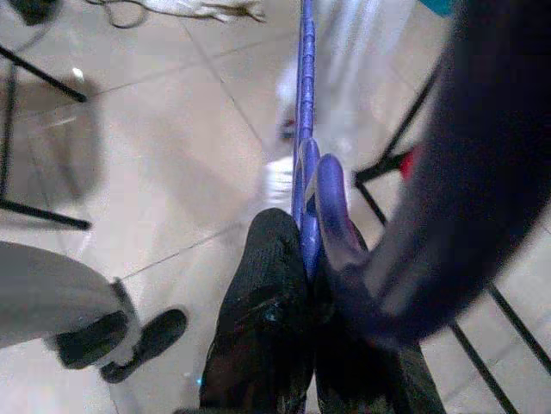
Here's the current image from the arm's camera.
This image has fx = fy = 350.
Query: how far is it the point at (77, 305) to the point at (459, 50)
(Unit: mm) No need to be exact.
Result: 416 mm.
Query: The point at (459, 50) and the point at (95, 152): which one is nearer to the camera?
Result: The point at (459, 50).
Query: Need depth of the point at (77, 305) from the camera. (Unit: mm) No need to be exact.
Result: 366 mm.
